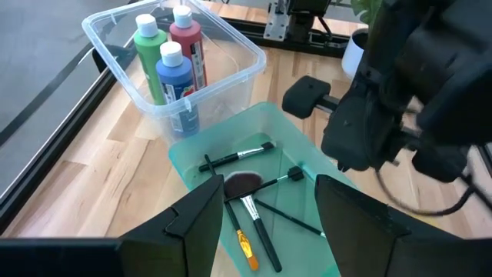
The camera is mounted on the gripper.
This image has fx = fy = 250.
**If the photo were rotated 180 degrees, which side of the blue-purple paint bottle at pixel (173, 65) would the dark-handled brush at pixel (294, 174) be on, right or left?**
Left.

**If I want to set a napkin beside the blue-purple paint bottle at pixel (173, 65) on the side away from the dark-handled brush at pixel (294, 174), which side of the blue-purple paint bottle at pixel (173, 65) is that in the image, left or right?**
Left.

